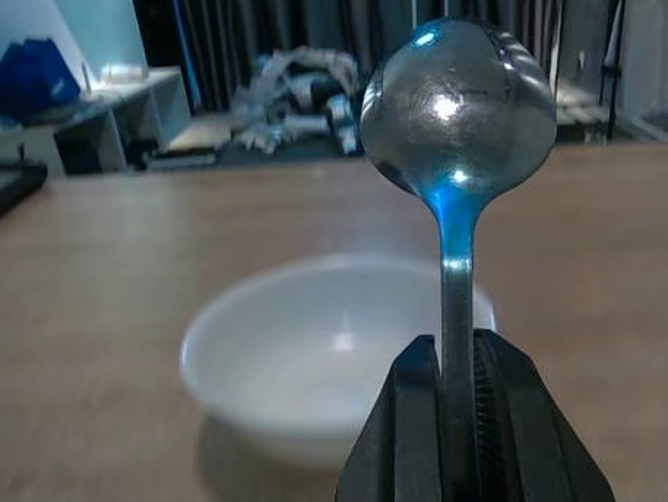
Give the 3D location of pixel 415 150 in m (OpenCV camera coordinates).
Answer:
(0.017, -0.021, 0.125)

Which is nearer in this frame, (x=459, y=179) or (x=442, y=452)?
(x=442, y=452)

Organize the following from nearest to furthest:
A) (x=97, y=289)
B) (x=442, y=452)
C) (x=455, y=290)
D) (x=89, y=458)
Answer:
(x=442, y=452)
(x=455, y=290)
(x=89, y=458)
(x=97, y=289)

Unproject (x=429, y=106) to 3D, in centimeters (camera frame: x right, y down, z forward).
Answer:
(2.0, -3.0, 12.5)

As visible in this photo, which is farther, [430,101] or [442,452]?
[430,101]

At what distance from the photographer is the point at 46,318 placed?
1.462 ft

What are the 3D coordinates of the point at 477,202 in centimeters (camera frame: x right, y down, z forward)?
(2.9, -1.0, 12.0)

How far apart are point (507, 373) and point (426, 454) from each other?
21 mm

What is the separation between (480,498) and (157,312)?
0.39 meters

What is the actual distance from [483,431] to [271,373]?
9.76 inches

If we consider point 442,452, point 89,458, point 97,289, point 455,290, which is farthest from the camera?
point 97,289

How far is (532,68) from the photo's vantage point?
129 millimetres

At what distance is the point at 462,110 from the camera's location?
0.12 metres

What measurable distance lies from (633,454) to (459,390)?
0.726 ft

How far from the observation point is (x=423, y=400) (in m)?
0.08

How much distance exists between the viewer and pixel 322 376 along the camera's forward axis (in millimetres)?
319

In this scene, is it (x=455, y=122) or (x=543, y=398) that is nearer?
(x=543, y=398)

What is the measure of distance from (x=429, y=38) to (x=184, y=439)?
9.52 inches

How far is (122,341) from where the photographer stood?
0.40 metres

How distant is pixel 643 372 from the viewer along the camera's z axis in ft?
1.02

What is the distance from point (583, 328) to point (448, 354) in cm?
29.4

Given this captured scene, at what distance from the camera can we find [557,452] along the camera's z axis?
0.233ft

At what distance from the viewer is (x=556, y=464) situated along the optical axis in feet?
0.23
